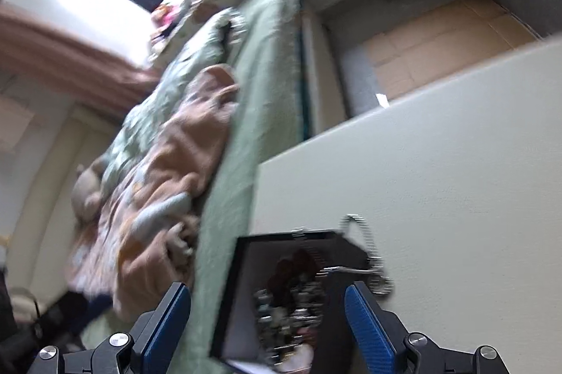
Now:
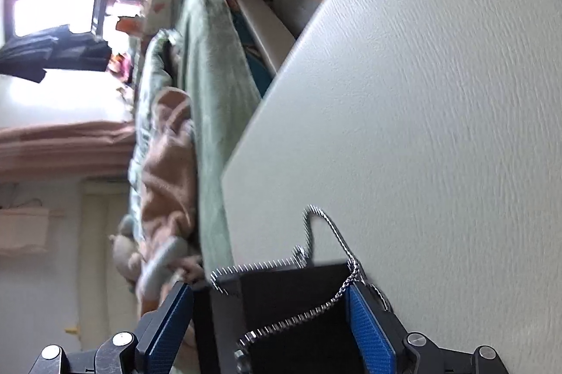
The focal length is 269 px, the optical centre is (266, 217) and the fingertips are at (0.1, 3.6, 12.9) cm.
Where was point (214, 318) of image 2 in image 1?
[242, 267]
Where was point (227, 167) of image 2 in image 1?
[269, 160]
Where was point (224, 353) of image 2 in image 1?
[242, 297]
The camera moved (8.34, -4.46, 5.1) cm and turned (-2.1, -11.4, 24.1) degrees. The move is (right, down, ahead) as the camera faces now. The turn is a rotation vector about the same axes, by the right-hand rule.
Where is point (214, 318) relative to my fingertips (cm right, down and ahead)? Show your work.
Match in image 1: (242, 267)
Lens distortion: small
Corrected for the turn = (242, 267) rotated by (2.1, 11.4, -24.1) degrees = (315, 252)
Disparity in x = 315 - 214 = 101 px
Pixels from centre = 315 - 266 = 49 px
Depth = (focal length * move right - pixels from centre * move ahead) / disparity = (269 * 8.34 - 49 * 5.1) / 101 = (2243.46 - 249.9) / 101 = 1993.56 / 101 = 19.7 cm
Right of the camera ≈ -4.1 cm
Down from the camera ≈ 7.9 cm
Offset = (right, down, depth) - fingertips = (-4.1, 7.9, 19.7) - (0.1, 3.6, 12.9) = (-4.2, 4.3, 6.8) cm
Would the fingertips close on that exact spot? no
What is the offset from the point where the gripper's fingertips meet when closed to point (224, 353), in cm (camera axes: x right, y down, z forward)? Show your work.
Match in image 1: (242, 297)
Lens distortion: significant, but it mostly cancels in the depth
Corrected for the turn = (242, 297) rotated by (2.1, 11.4, -24.1) degrees = (327, 279)
Disparity in x = 327 - 224 = 103 px
Pixels from centre = 327 - 266 = 61 px
Depth = (focal length * move right - pixels from centre * move ahead) / disparity = (269 * 8.34 - 61 * 5.1) / 103 = (2243.46 - 311.1) / 103 = 1932.36 / 103 = 18.8 cm
Right of the camera ≈ -3.2 cm
Down from the camera ≈ 10.7 cm
Offset = (right, down, depth) - fingertips = (-3.2, 10.7, 18.8) - (0.1, 3.6, 12.9) = (-3.3, 7.1, 5.9) cm
Would the fingertips close on that exact spot? no
